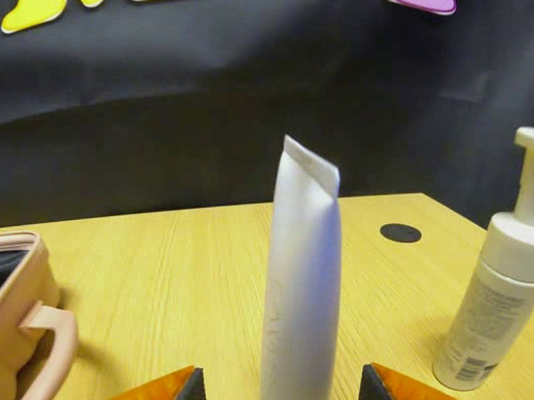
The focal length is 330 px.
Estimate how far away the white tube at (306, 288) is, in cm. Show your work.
True span ≈ 2.6 cm
Edges: (267, 286), (339, 291)
Span in pixels = √((339 - 267)² + (291 - 286)²) = 72 px
Distance from the camera = focal length × true span / span in pixels = 330 × 2.6 / 72 = 11.9 cm
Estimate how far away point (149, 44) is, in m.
0.32
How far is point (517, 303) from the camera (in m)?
0.14
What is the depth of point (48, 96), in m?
0.30
